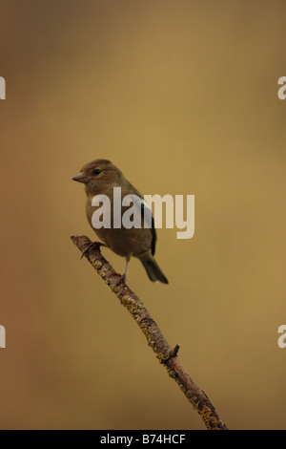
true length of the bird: 0.14m.
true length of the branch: 0.21m.
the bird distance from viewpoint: 0.71m.
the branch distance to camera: 0.60m.
